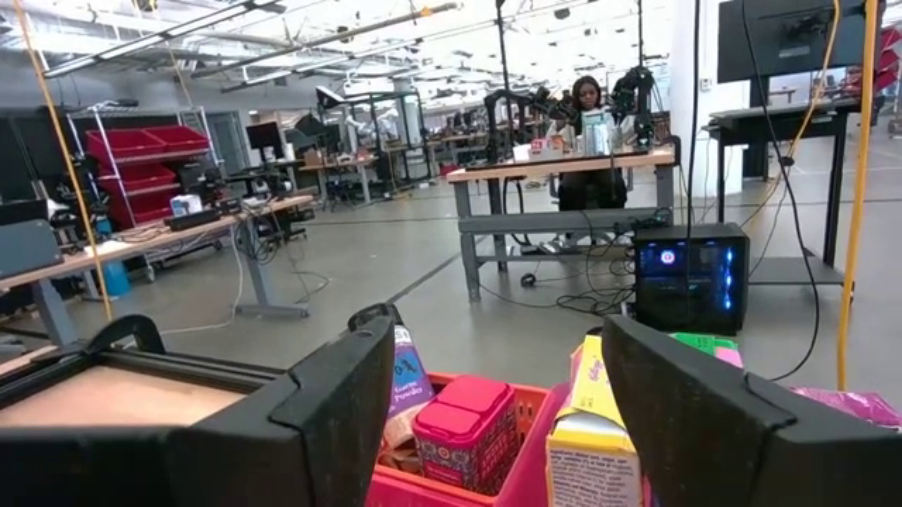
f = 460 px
remaining stroke from the fingertips to the yellow box at column 599, row 431: 54 mm
side shift to align with the yellow box at column 599, row 431: 50 mm to the right
wrist-cam vertical offset from the gripper axis to the red box at column 468, row 421: 134 mm down
forward gap from fingertips along the gripper's axis to the red box at column 468, row 421: 125 mm
